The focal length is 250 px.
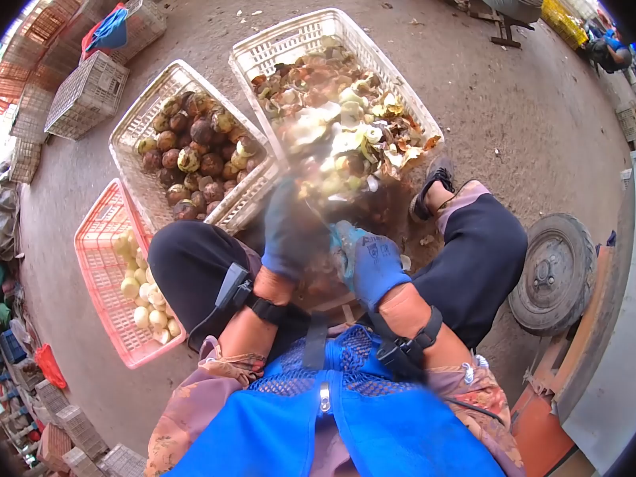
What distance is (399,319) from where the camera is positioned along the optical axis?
0.290m

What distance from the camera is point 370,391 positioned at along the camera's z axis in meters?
0.212

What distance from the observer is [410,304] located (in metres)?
0.295

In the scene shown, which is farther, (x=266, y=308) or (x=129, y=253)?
(x=129, y=253)

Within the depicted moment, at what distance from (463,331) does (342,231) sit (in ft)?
0.814

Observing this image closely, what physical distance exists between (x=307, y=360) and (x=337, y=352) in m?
0.045

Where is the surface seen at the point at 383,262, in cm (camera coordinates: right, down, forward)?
(8.5, 3.1, 30.9)

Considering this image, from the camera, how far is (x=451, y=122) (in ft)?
2.249

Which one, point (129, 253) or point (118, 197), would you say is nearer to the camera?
point (118, 197)

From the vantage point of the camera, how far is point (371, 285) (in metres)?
0.304

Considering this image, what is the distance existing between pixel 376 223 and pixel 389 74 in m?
0.432

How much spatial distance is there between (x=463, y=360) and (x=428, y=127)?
1.489 feet

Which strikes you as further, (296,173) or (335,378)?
(296,173)

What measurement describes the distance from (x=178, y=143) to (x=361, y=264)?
0.683m

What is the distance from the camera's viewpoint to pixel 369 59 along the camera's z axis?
496mm

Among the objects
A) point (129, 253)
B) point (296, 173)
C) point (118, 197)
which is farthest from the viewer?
point (129, 253)

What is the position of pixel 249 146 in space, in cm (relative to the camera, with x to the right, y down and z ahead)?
(-18.1, -24.7, 60.6)

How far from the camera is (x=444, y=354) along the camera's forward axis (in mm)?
267

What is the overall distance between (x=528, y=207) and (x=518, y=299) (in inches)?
13.68

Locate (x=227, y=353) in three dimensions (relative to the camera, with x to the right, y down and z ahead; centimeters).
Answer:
(-13.1, 16.5, 30.9)

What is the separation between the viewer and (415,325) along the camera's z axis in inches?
11.19

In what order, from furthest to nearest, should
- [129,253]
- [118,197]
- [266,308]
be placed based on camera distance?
[129,253] > [118,197] > [266,308]

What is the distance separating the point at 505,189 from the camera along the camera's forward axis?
0.666 metres
